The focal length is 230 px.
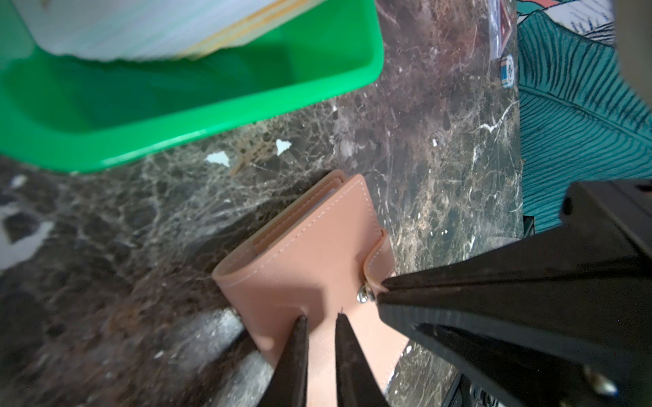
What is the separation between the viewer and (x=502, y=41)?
0.980ft

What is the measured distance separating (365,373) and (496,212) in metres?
0.342

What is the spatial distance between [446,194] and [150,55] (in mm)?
226

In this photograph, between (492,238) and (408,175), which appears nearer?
(408,175)

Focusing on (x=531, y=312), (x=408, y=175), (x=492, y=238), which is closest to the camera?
(x=531, y=312)

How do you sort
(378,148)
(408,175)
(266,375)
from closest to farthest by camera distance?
(266,375) < (378,148) < (408,175)

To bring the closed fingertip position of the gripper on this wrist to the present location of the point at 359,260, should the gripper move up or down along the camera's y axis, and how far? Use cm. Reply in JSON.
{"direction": "up", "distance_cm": 2.2}

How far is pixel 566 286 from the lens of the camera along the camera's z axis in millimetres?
66

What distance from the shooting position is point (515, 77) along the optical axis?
0.349 meters

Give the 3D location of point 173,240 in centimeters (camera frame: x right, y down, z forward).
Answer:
(-4.9, 1.4, 7.8)

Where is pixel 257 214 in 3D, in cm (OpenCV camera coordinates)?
(-2.6, 0.7, 9.6)

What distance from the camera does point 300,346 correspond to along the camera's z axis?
0.246 ft

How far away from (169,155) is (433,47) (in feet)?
0.692

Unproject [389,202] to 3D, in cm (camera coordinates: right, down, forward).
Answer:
(4.8, 0.4, 15.6)

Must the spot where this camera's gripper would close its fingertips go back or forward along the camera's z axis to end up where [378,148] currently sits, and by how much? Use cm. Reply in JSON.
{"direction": "forward", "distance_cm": 5.2}

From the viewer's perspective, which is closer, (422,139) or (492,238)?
(422,139)

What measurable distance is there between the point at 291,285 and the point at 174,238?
44mm

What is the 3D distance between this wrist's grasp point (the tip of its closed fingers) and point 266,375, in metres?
0.032

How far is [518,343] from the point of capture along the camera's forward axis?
0.223ft

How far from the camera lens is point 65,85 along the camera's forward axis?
60 millimetres

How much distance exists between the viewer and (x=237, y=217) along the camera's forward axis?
0.299ft

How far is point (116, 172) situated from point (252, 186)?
0.042 meters

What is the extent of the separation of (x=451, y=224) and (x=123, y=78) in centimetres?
25.0

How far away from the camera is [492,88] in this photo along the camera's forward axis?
0.288 meters

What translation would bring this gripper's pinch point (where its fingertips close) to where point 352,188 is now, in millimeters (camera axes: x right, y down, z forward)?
(17, -54, 15)

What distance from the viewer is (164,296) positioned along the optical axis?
7.6 centimetres

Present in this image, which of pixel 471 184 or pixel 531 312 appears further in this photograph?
pixel 471 184
